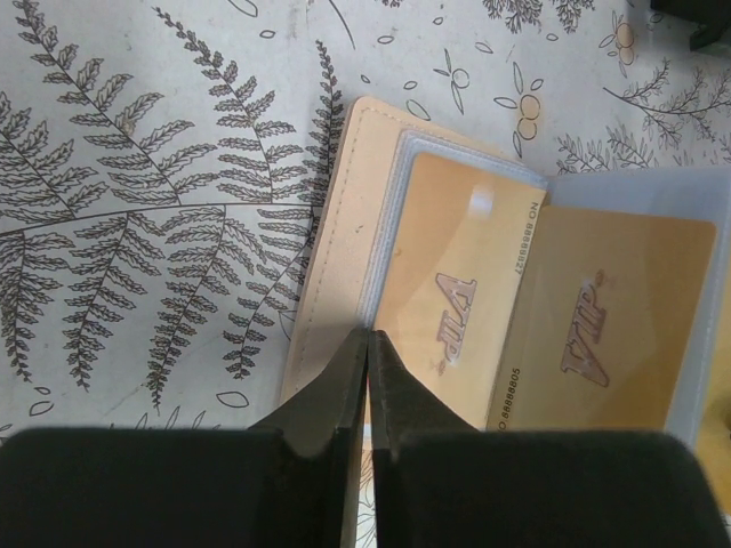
(1) Between the spot at pixel column 135, row 412 and the spot at pixel column 651, row 367, how far is it?
[A] 138 mm
[B] 67 mm
Solution: A
(2) Tell me how far into the scene the spot at pixel column 153, row 218 sits, measured from the camera.
[A] 185 mm
[B] 268 mm
[C] 128 mm
Solution: C
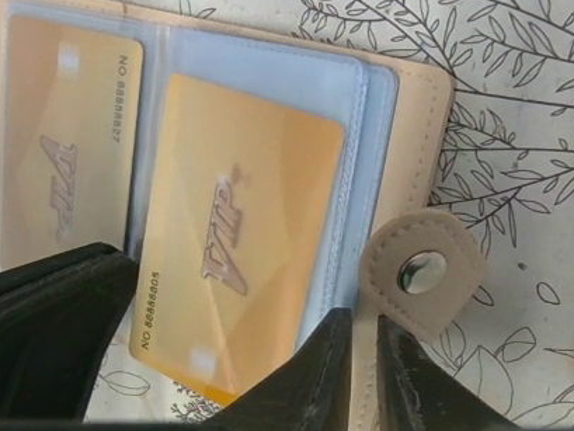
(3) Between the spot at pixel column 393, row 47 and the spot at pixel column 545, row 82, how far is it?
[A] 20 mm
[B] 37 mm
Solution: B
(4) Tell me how far into the scene the spot at pixel column 434, row 317 sits, measured from the camera.
[A] 203 mm
[B] 97 mm
[C] 140 mm
[D] 67 mm
Solution: C
